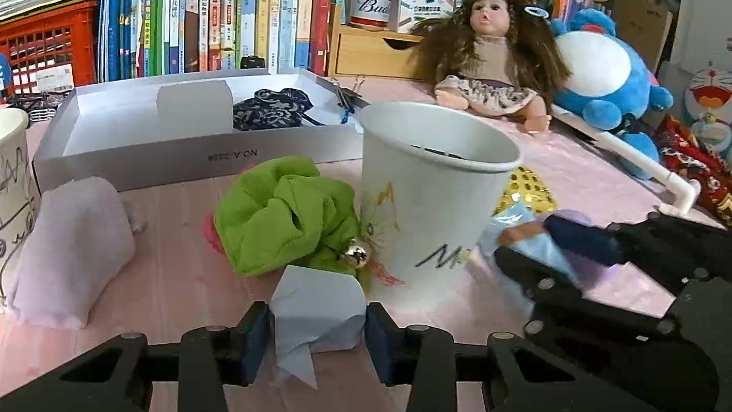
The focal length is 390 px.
If you widened the canvas to add room next to the dark patterned pouch on the side away from the blue plush, which edge would you extend, left or right?
left

If the camera's view of one object were obstructed by the other after lining them up, which would be doing the obstructing, the white paper cup or the blue plush?
the white paper cup

Towing the dark patterned pouch and the white paper cup away from the lens together, is the white paper cup the trailing one?
yes

Does nudging the white paper cup on its left side, as the camera sees it, move it farther or closer, relative to the dark patterned pouch?
farther

To drag a selection box from the center of the doll to the center of the white paper cup in top-origin pixel coordinates, would the y displacement be negative or positive?
positive

Setting something down next to the green scrunchie but not between the green scrunchie and the white tube, which side of the green scrunchie should it go, left or right?
left

